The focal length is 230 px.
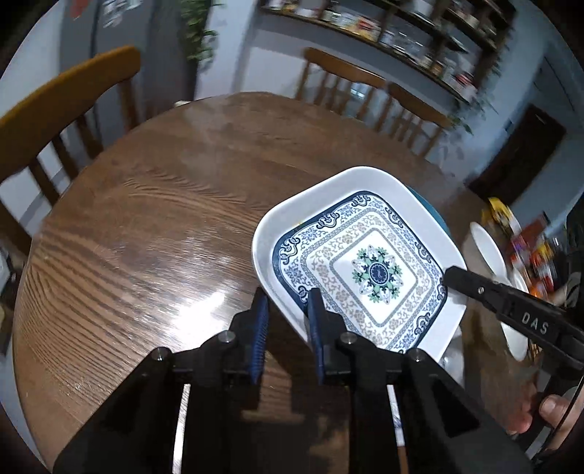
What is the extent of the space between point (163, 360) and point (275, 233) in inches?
4.39

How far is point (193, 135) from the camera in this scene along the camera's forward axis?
0.997ft

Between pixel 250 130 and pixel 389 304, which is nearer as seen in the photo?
pixel 389 304

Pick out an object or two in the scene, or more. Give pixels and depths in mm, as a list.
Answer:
- round wooden table (146, 226): 191 mm

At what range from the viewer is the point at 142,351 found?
0.416ft

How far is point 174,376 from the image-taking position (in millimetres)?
61

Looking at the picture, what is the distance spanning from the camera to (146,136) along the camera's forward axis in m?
0.274

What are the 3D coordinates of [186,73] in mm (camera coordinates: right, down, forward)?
(-591, -912, 881)

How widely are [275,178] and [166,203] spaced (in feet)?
0.472

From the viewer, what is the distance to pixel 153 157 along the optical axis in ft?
0.821

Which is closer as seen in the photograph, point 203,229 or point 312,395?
point 312,395

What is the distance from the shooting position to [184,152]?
0.271m

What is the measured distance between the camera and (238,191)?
0.256 m

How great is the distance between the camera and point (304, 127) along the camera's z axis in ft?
1.380

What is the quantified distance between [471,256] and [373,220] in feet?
0.890

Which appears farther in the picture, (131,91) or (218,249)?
(131,91)

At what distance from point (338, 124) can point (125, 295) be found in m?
0.541

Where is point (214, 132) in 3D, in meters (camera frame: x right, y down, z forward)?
(-0.129, -0.173, 0.322)
